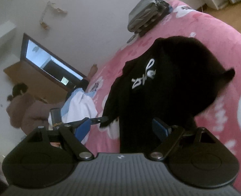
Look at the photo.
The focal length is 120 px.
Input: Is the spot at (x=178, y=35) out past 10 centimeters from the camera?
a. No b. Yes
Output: b
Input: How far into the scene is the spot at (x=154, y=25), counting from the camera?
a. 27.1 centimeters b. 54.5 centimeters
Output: b
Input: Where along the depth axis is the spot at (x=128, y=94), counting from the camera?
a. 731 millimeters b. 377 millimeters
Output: b
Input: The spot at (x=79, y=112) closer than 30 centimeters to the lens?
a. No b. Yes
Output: a
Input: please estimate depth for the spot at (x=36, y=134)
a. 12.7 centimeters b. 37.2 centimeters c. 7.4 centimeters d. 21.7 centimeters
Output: c
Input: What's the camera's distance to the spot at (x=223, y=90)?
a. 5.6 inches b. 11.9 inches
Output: a
